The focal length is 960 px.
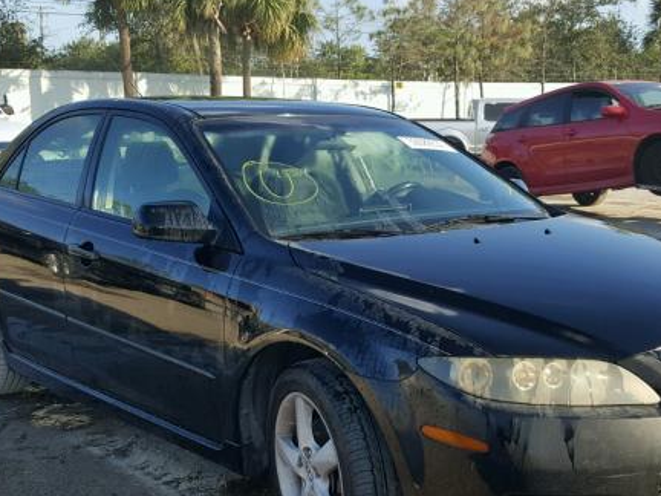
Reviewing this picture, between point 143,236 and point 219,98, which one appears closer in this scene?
point 143,236

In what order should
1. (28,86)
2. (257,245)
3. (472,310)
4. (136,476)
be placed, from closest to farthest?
(472,310)
(257,245)
(136,476)
(28,86)

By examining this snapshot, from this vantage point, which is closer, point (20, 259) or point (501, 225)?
point (501, 225)

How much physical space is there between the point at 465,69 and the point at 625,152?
97.0ft

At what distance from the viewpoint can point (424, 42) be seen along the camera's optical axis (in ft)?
133

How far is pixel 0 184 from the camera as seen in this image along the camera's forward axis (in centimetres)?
499

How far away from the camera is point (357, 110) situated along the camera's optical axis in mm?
4510

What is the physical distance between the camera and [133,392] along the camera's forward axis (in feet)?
12.6

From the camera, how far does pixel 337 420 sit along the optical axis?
285 centimetres

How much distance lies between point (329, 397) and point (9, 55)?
30553 mm

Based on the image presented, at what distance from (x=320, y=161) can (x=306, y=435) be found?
127 cm

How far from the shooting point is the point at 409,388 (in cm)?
265

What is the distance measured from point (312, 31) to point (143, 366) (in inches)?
1007

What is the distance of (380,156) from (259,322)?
4.04ft

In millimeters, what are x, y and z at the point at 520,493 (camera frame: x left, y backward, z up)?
(-512, -2539, -660)

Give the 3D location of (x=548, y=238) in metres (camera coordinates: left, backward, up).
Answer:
(-0.82, -3.59, 0.04)

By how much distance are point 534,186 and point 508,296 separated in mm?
9864

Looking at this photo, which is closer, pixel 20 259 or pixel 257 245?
pixel 257 245

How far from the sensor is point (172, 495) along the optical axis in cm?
379

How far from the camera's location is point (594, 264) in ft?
10.6

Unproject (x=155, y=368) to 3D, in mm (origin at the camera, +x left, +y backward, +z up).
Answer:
(664, -3665, -457)

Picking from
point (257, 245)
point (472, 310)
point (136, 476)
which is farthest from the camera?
point (136, 476)

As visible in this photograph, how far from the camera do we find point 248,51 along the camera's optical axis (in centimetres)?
2793
